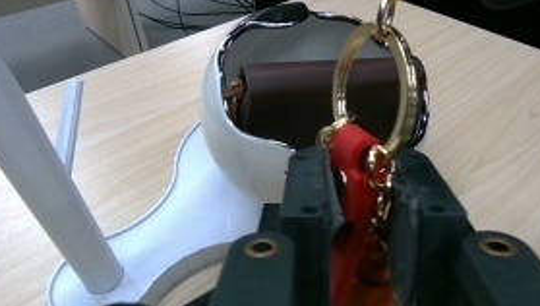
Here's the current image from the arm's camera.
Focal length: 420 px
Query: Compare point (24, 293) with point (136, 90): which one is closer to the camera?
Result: I'd say point (24, 293).
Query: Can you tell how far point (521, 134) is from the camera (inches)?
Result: About 12.9 in from the camera.
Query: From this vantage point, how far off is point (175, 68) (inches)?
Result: Somewhere near 17.5 in.
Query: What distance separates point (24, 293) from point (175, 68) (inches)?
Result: Best guess: 10.0 in.
